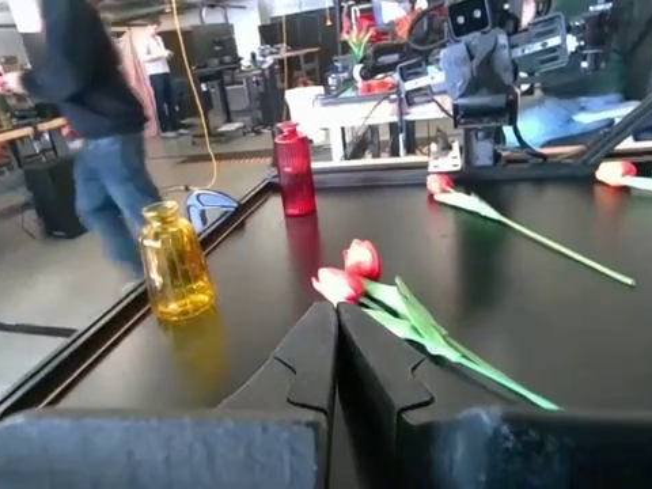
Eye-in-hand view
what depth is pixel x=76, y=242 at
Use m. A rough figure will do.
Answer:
3.18
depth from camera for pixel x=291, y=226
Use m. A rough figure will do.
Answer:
0.62
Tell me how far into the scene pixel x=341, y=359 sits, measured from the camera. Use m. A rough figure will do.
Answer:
0.09
